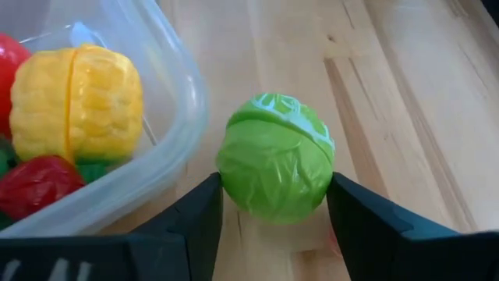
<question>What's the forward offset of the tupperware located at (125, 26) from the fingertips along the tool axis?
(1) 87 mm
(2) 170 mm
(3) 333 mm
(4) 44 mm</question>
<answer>(1)</answer>
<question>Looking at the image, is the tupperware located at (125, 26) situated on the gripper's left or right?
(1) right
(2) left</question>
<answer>(2)</answer>
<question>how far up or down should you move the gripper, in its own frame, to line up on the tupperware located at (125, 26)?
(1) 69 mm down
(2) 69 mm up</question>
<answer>(2)</answer>
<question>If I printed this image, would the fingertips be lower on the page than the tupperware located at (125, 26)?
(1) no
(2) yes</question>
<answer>(2)</answer>
